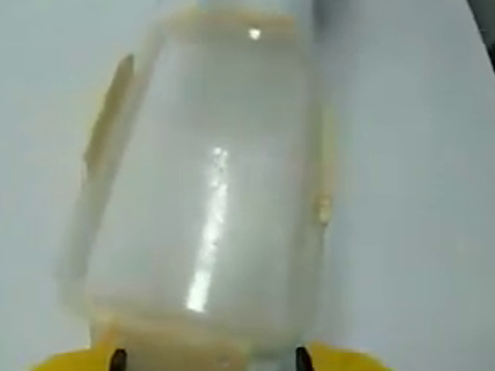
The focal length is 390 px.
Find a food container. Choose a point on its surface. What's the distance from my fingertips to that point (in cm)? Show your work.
Where the fingertips would meet: at (218, 316), depth ≈ 12.4 cm
Food container: at (192, 254), depth ≈ 16.5 cm
Forward = object depth - fingertip depth = 16.5 - 12.4 = 4.1 cm
Right of the fingertips ≈ -1.2 cm
Down from the fingertips ≈ -1.2 cm
Straight-line distance = sqrt(forward^2 + right^2 + down^2) = sqrt(4.1^2 + (-1.2)^2 + (-1.2)^2) = 4.4 cm
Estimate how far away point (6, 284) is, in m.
0.15
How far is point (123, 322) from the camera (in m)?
0.15
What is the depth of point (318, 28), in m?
0.24
